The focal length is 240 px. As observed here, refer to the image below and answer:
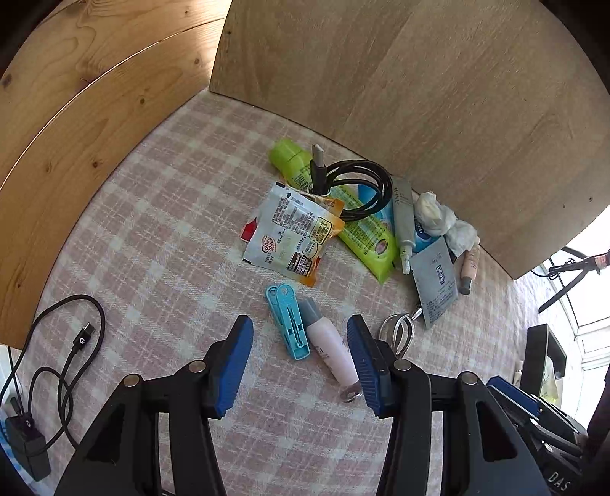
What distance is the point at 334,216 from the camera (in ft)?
0.538

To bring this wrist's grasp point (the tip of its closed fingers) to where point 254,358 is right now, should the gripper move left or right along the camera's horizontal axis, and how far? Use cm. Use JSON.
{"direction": "left", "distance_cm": 3.2}

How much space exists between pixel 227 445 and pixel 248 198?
7.68 inches

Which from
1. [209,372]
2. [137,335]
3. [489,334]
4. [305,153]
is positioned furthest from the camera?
[489,334]

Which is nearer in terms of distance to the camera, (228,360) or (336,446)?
(228,360)

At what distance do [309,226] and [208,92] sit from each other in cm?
22.5

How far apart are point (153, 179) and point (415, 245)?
9.49 inches

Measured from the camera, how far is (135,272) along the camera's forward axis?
0.472 feet

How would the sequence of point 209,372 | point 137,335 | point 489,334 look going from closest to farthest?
point 209,372 → point 137,335 → point 489,334

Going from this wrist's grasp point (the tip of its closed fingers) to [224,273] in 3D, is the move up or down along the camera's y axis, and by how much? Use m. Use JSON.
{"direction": "up", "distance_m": 0.024}

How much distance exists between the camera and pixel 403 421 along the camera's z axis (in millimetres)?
49

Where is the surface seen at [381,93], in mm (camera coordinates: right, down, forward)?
(78, -160, 176)

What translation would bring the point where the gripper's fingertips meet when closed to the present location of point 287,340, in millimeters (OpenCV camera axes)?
(-9, 20, 21)

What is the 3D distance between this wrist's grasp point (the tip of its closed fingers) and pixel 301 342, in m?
0.027

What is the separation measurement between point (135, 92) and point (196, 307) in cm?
20.5

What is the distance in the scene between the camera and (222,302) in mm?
157

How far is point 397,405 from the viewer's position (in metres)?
0.061

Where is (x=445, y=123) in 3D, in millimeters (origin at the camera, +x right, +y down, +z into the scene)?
(145, -134, 172)

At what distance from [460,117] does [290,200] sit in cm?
19.2

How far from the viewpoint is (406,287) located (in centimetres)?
20.3

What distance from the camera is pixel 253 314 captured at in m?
0.160

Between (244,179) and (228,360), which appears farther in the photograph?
(244,179)

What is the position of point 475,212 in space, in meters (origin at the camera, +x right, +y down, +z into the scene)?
(0.220, -0.058, 0.230)

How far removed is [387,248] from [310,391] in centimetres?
13.6

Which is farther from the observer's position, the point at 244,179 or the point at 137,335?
the point at 244,179

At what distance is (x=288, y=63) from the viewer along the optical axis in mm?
176

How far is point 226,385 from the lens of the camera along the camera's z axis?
0.073m
